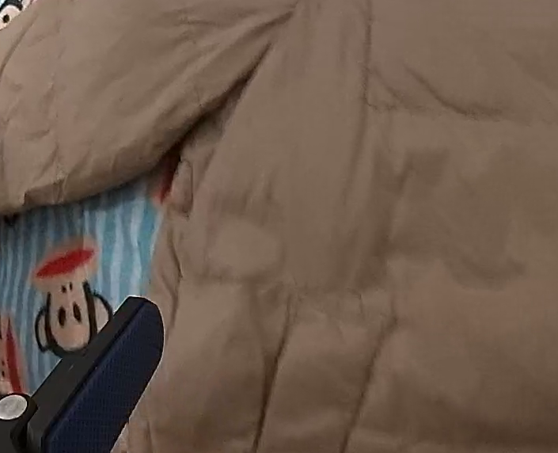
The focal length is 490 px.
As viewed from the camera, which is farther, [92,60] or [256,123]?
[92,60]

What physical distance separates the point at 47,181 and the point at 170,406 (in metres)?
0.141

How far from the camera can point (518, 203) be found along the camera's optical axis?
158 millimetres

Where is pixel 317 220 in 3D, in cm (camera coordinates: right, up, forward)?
(1.5, 0.2, 19.0)

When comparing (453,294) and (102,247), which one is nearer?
(453,294)

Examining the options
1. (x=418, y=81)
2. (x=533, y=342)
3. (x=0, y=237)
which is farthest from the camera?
(x=0, y=237)

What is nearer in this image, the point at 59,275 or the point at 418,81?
the point at 418,81

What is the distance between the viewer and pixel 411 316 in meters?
0.171

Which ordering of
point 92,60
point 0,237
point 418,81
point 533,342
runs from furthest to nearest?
1. point 0,237
2. point 92,60
3. point 418,81
4. point 533,342

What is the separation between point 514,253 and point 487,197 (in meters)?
0.023

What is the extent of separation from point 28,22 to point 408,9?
26.6 centimetres

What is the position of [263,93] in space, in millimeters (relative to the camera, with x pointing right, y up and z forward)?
(-7, 56, 202)

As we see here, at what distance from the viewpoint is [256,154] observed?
0.664 feet

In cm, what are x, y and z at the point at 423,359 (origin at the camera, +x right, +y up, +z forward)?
(5.0, -4.9, 16.6)

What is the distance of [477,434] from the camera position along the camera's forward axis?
15.4 centimetres

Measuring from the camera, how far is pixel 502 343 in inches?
5.97

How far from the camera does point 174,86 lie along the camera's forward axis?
0.219m

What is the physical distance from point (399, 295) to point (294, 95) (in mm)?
91

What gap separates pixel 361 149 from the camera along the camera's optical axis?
0.604 feet

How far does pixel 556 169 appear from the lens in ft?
0.503

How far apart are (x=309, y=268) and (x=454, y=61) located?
100 millimetres

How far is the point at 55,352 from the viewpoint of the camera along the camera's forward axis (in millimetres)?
284

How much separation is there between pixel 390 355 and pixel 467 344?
0.095 ft
